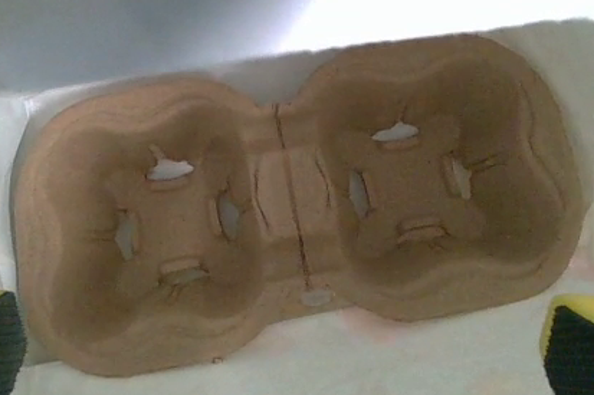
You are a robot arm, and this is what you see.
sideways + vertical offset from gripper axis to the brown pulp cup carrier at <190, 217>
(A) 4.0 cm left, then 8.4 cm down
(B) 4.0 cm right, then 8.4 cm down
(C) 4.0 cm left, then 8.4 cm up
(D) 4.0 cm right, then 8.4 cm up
(A)
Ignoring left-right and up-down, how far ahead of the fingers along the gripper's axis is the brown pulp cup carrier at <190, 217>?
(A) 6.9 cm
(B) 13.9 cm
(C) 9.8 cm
(B)
